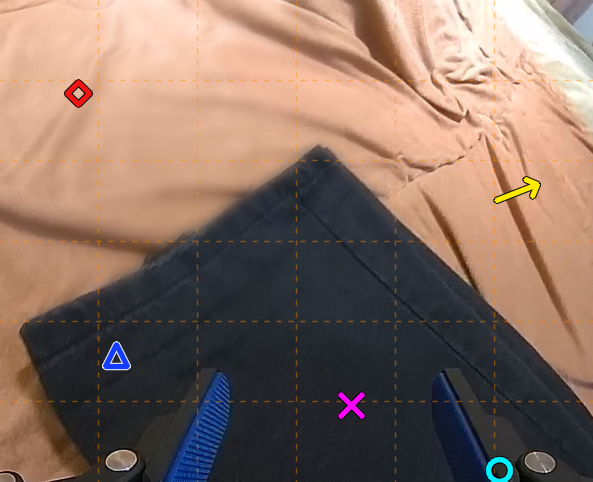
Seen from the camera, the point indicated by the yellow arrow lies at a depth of 493 mm.
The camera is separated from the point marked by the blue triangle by 164 mm.
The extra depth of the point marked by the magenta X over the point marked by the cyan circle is 143 mm.
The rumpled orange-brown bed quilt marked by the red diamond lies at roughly 256 mm from the camera.
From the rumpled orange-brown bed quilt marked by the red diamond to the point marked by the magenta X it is 262 mm.
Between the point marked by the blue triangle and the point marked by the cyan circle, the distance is 150 mm.
